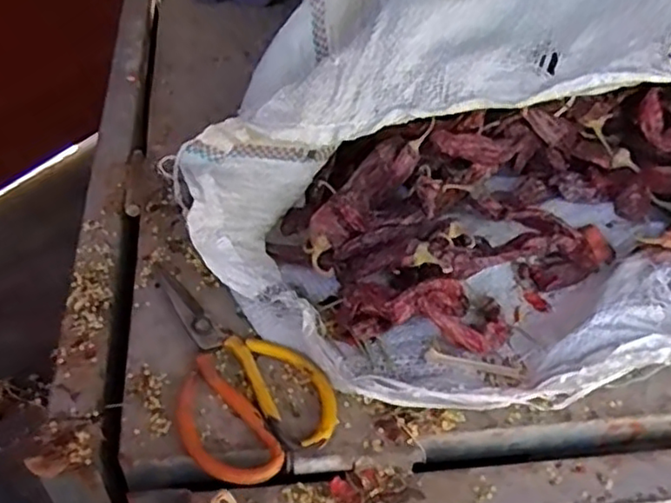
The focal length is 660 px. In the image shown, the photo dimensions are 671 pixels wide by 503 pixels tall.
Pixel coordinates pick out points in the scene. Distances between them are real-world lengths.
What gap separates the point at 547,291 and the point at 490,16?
22.2 centimetres

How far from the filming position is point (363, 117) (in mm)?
498

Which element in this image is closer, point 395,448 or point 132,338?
point 395,448

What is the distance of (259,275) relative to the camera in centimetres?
49.8

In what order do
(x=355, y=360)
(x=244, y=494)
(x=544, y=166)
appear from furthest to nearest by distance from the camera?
(x=544, y=166)
(x=355, y=360)
(x=244, y=494)

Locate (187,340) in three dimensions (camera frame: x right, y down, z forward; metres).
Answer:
(-0.111, 0.067, 0.485)

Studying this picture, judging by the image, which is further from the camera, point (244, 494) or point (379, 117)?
point (379, 117)

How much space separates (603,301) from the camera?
512mm

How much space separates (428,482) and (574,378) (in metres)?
0.13

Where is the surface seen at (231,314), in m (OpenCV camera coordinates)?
(-0.082, 0.050, 0.513)

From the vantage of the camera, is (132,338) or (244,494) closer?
(244,494)

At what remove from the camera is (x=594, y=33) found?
49.8 centimetres

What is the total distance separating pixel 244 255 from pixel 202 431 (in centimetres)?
13.4

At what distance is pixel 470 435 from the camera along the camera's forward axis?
0.45 metres

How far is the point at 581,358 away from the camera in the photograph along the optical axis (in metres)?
0.48

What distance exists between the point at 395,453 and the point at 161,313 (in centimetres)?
20.9

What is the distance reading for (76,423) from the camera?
44.7 centimetres

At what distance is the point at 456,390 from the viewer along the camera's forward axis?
45.1 cm

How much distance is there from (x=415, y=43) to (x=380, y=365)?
0.798ft

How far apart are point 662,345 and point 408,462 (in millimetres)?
205

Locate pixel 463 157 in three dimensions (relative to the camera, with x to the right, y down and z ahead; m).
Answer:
(0.111, -0.082, 0.585)

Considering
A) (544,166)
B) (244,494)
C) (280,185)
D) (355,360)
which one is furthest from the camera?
(544,166)

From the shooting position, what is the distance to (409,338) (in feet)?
1.63
